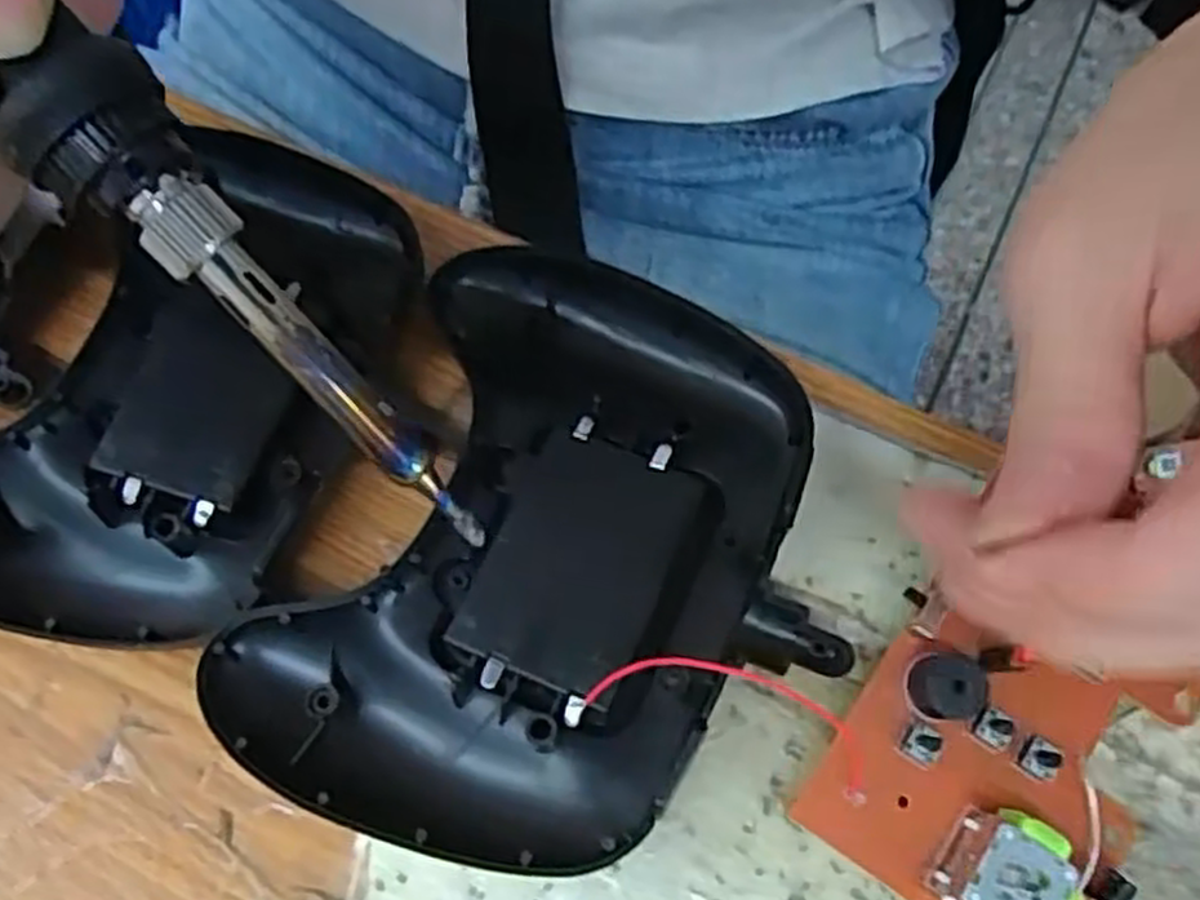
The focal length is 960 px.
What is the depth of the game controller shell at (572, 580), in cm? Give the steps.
Endpoints: (722, 321), (397, 847)
Real span ≈ 12.5 cm
Apparent span = √((722 − 397)² + (847 − 321)²) = 618 px
Distance = focal length × real span / apparent span = 960 × 12.5 / 618 = 19.4 cm
